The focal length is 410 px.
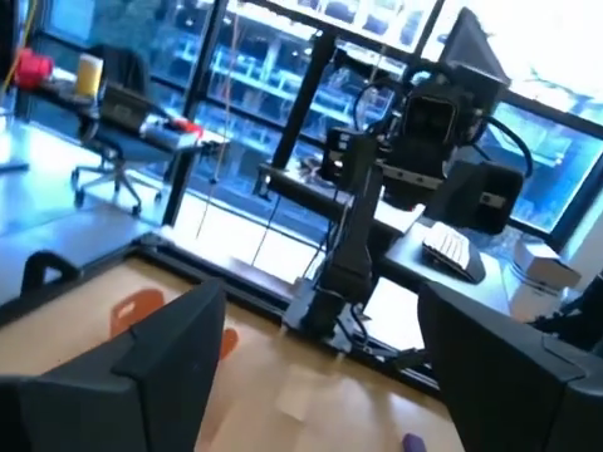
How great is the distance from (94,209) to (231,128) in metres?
1.326

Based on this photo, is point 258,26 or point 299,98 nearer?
point 299,98

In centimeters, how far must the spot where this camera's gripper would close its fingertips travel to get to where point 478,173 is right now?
31.8

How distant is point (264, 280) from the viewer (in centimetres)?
82.3

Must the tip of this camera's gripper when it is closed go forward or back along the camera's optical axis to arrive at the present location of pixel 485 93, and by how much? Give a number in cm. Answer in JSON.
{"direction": "forward", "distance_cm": 33.5}

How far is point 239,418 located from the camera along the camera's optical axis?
495 mm

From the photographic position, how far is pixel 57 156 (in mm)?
3393

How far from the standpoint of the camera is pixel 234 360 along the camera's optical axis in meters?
0.589

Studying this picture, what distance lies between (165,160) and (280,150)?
85.37 inches

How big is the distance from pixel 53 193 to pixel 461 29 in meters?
2.841

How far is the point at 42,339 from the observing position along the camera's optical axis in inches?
19.17

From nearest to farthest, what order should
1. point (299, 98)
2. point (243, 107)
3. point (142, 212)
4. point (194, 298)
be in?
1. point (194, 298)
2. point (299, 98)
3. point (142, 212)
4. point (243, 107)

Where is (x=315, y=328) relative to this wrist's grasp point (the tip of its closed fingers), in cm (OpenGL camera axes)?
(1.9, -15.8, -59.6)

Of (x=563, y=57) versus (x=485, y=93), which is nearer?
(x=485, y=93)

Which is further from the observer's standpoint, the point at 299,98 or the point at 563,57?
the point at 563,57

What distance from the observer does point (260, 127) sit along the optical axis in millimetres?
3480

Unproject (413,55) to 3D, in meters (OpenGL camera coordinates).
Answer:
(0.874, 1.329, -3.208)

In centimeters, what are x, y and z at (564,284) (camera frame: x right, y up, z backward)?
(186.0, -41.5, -292.5)

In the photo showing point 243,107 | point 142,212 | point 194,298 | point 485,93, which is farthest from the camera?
point 243,107

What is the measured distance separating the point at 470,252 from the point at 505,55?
241.9 centimetres

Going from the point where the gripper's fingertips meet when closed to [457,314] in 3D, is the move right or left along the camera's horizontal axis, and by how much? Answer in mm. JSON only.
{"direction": "right", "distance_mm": 27}

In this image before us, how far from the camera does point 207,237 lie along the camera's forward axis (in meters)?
2.870

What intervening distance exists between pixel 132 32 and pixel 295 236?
227.2 centimetres

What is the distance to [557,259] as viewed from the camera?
3.027 metres

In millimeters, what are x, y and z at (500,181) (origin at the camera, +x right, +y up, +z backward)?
(183, 41, -380)

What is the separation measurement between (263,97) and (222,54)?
49.4 cm

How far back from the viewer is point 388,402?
2.103 ft
